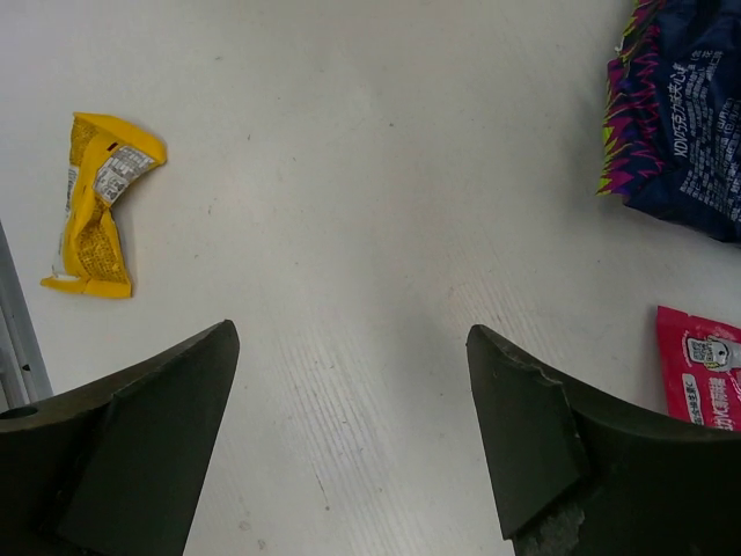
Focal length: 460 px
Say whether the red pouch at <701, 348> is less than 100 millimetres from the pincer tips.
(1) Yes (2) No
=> 2
